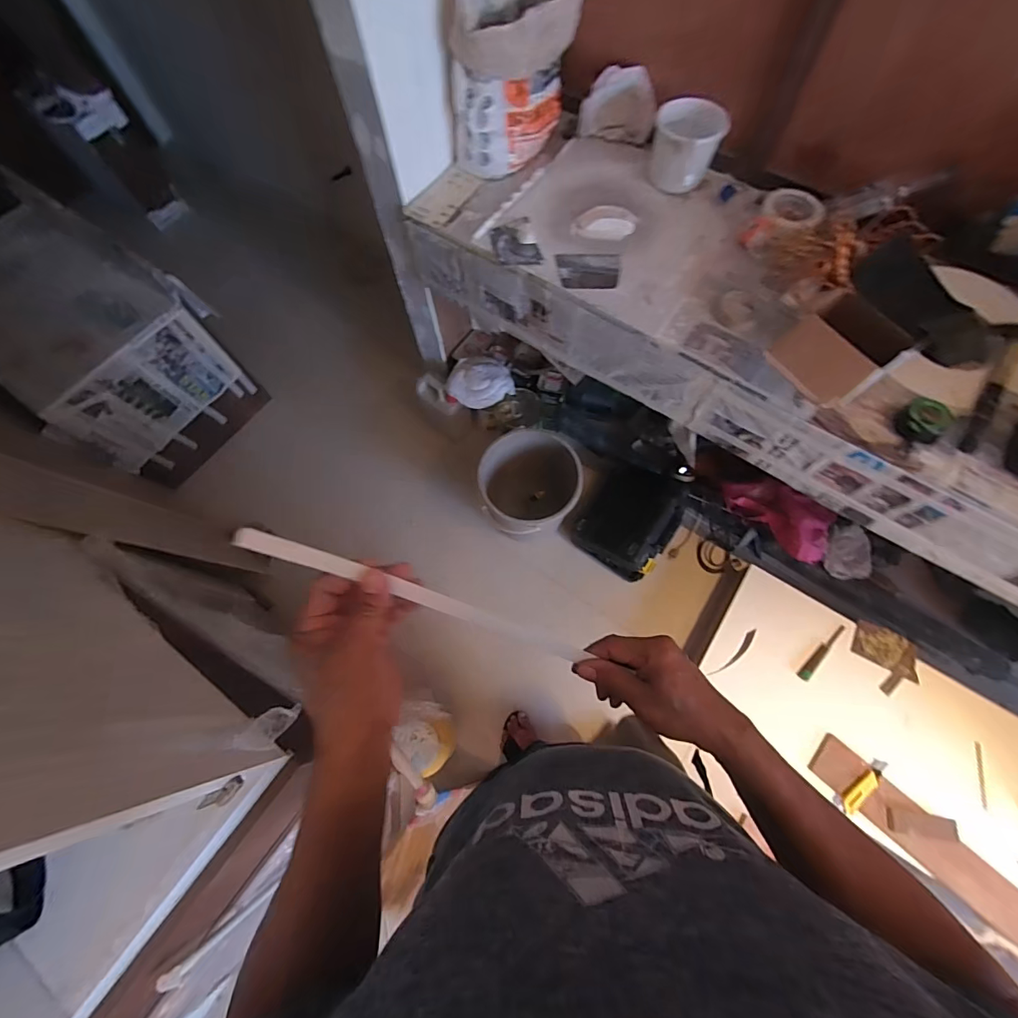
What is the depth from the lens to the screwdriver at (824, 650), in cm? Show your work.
Opposite edges: (843, 625), (800, 679)
Physical size across the line of sight: about 20.1 cm
Size in pixels = sqrt((843 - 800)^2 + (679 - 625)^2) = 69 px
Focal length: about 440 px
Depth = focal length * physical size / size in pixels = 440 * 20.1 / 69 = 128.2 cm
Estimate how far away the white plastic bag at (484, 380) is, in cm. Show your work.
Opposite edges: (446, 383), (514, 383)
Physical size across the line of sight: about 23.0 cm
Size in pixels = 514 - 446 = 68 px
Depth = focal length * physical size / size in pixels = 440 * 23.0 / 68 = 148.8 cm
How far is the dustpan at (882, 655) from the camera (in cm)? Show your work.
Opposite edges: (864, 621), (911, 682)
Physical size across the line of sight: about 22.1 cm
Size in pixels = sqrt((911 - 864)^2 + (682 - 621)^2) = 77 px
Depth = focal length * physical size / size in pixels = 440 * 22.1 / 77 = 126.3 cm
